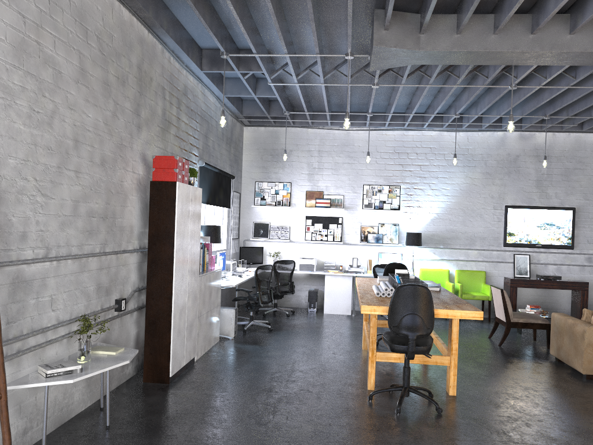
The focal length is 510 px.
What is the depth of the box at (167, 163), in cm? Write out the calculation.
Opposite edges: (152, 161), (183, 163)
True span ≈ 31.3 cm
Span in the image = √((183 - 152)² + (163 - 161)²) = 31 px
Distance = focal length · true span / span in the image = 510 · 31.3 / 31 = 514.9 cm
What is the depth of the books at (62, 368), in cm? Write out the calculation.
Opposite edges: (38, 371), (81, 364)
True span ≈ 31.4 cm
Span in the image = √((81 - 38)² + (371 - 364)²) = 44 px
Distance = focal length · true span / span in the image = 510 · 31.4 / 44 = 364.0 cm
